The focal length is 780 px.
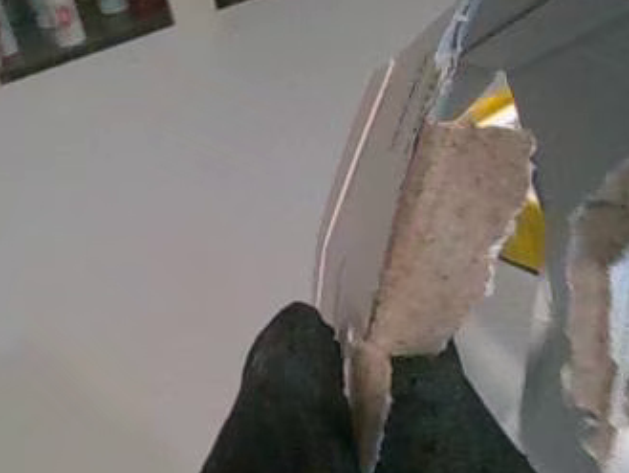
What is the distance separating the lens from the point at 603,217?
0.304ft

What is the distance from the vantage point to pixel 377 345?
0.256 feet

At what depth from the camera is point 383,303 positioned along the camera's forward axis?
77 mm

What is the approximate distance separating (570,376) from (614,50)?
0.127ft

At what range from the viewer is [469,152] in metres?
0.081

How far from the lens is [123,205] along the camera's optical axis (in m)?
0.376

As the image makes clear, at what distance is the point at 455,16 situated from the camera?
0.282 ft

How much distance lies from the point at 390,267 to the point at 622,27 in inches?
1.56

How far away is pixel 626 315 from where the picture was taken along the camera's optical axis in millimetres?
96

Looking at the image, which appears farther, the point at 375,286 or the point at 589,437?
the point at 589,437

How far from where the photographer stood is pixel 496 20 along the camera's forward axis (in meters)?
0.089

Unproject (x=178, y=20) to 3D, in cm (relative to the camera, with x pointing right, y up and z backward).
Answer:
(-17.6, 27.6, -100.9)

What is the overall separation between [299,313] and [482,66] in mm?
36

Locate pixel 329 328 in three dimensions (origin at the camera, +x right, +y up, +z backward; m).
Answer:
(0.002, -0.011, -0.089)

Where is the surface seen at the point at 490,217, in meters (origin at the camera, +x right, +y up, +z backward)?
(0.018, 0.002, -0.081)

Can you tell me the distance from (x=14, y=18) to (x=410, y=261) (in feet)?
3.284

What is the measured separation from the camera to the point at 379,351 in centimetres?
7.7
